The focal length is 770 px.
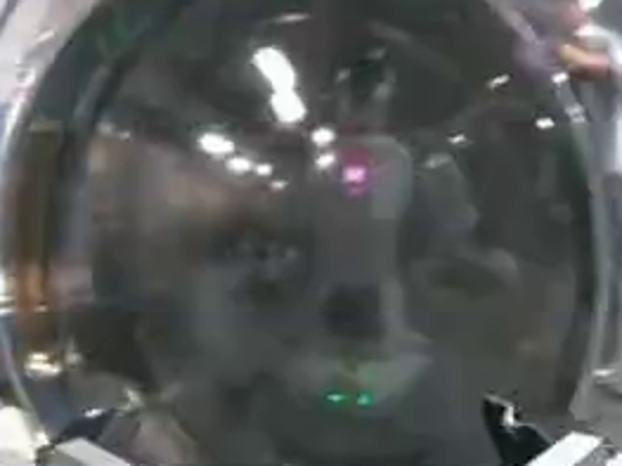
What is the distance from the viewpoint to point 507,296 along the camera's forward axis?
0.497 m

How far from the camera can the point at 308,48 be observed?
54.0cm

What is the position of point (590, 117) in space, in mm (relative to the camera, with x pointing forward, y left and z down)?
(447, -159, -66)

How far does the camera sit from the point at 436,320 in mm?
523

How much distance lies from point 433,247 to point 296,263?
0.103m

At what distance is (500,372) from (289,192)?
194 mm

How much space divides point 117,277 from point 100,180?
0.078 m

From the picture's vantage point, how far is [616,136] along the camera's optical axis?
1.449ft

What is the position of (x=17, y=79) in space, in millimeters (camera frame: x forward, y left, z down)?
(565, 220, -115)

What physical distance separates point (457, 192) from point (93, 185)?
11.11 inches

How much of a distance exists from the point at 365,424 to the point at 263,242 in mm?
150

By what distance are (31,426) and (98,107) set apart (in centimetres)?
24.5

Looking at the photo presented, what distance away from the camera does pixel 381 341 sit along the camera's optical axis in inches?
21.21

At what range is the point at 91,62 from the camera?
564 millimetres

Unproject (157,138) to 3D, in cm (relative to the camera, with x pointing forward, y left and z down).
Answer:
(59.0, 11.9, -7.3)

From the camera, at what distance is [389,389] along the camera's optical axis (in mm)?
530

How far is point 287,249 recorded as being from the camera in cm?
56.8

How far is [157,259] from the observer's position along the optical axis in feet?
1.974
